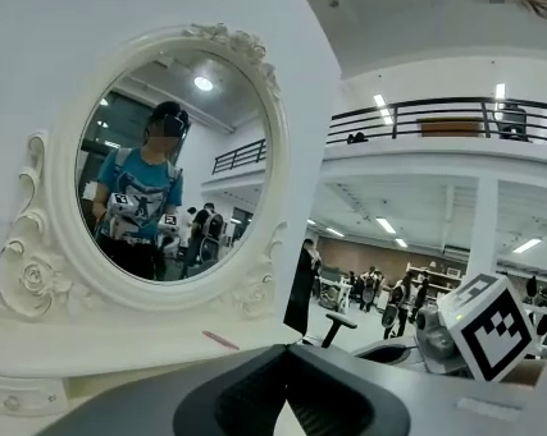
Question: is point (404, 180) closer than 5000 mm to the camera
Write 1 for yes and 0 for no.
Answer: 1

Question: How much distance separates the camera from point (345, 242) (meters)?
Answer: about 5.259 m

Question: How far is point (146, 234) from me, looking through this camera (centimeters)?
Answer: about 37.4 cm

